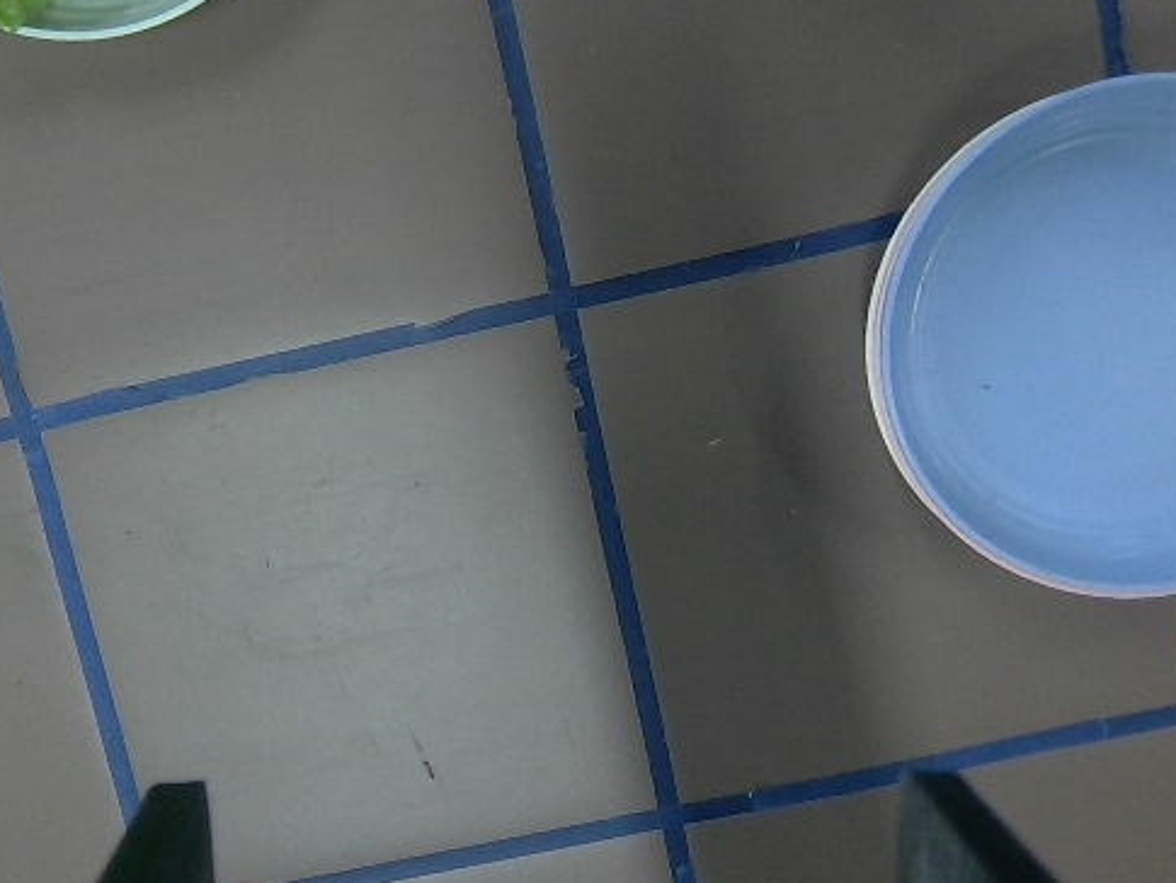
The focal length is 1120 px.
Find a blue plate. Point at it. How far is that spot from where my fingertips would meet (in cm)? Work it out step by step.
Where the fingertips would meet: at (547, 800), depth ~ 16.0 cm
Blue plate: at (1048, 314), depth ~ 47.2 cm
Forward = object depth - fingertip depth = 47.2 - 16.0 = 31.2 cm
Right of the fingertips ~ 23.5 cm
Down from the fingertips ~ -9.2 cm
Total distance = sqrt(forward**2 + right**2 + down**2) = sqrt(31.2**2 + 23.5**2 + (-9.2)**2) = 40.1 cm
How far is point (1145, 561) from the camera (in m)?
0.472
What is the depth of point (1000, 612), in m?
0.496
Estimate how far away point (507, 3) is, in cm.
46.9
